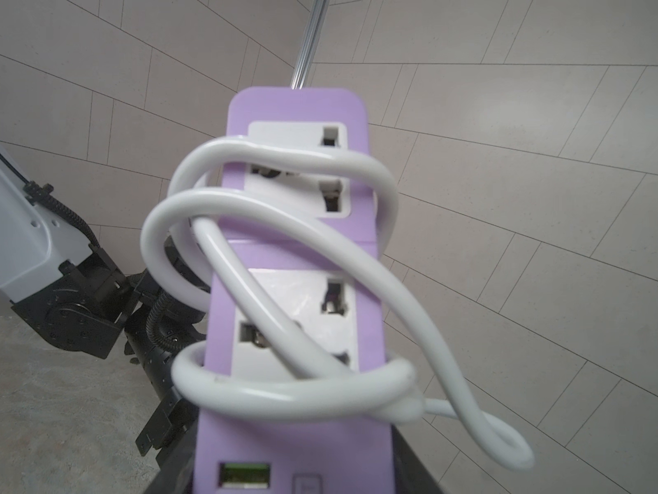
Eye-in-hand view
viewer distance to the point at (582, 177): 487 millimetres.
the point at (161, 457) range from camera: 211 millimetres.
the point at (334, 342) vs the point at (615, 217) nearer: The point at (334, 342).
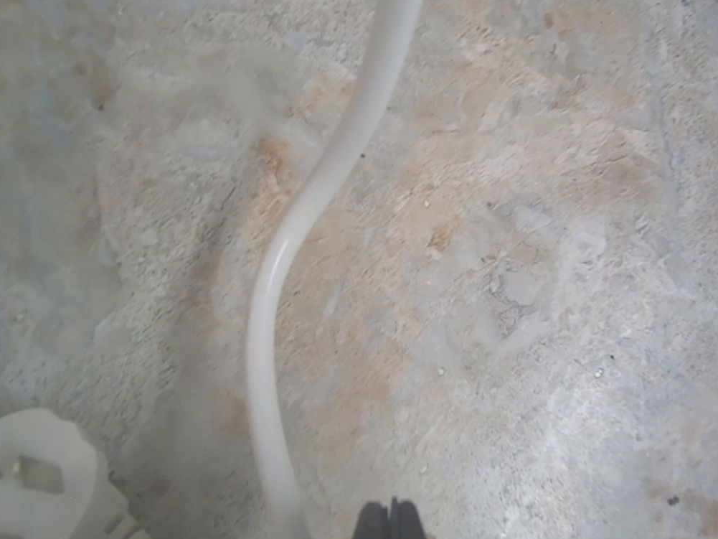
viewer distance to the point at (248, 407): 146 millimetres.
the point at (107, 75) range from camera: 158 millimetres.
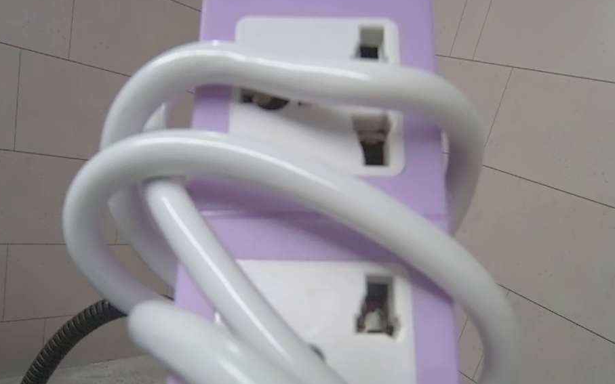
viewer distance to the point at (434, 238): 74 millimetres.
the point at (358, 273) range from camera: 77 millimetres.
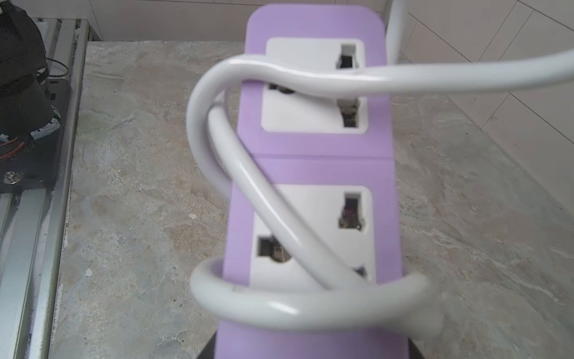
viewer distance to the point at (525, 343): 300 millimetres.
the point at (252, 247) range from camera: 74 millimetres.
